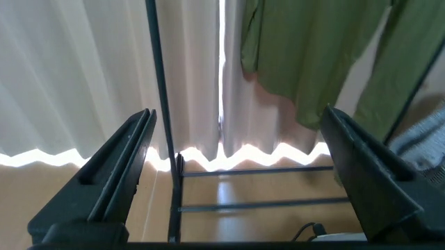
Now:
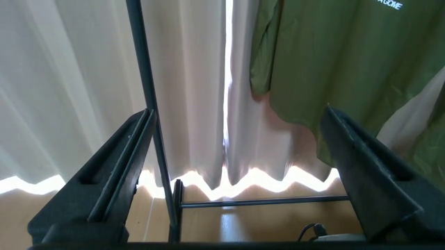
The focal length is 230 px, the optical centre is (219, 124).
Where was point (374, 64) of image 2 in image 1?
[331, 37]
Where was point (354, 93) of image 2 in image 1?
[318, 62]
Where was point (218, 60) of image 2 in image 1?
[214, 43]
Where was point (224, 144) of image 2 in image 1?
[220, 121]
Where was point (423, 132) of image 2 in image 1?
[365, 87]
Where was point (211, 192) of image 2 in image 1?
[209, 164]
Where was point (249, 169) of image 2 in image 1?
[243, 144]
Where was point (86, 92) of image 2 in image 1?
[103, 70]
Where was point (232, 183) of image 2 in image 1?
[227, 156]
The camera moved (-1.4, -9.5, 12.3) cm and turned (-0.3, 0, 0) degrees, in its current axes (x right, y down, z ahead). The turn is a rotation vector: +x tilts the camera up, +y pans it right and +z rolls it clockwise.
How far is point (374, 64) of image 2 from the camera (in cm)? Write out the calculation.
In image 1: (331, 37)
Lens distortion: small
Without the rotation = (331, 37) rotated by (0.3, 0, 0) degrees = (331, 36)
Parallax in x = 331 - 374 = -43 px
Pixels from centre = 331 - 219 = 112 px
Depth = (focal length · move right - pixels from centre · move ahead) / parallax = (230 · (-1.4) - 112 · 12.3) / (-43) = (-322 - 1377.6) / (-43) = -1699.6 / (-43) = 39.5 cm
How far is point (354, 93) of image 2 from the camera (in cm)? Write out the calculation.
In image 1: (318, 62)
Lens distortion: small
Without the rotation = (318, 62) rotated by (0.3, 0, 0) degrees = (318, 61)
Parallax in x = 318 - 354 = -36 px
Pixels from centre = 318 - 219 = 99 px
Depth = (focal length · move right - pixels from centre · move ahead) / parallax = (230 · (-1.4) - 99 · 12.3) / (-36) = (-322 - 1217.7) / (-36) = -1539.7 / (-36) = 42.8 cm
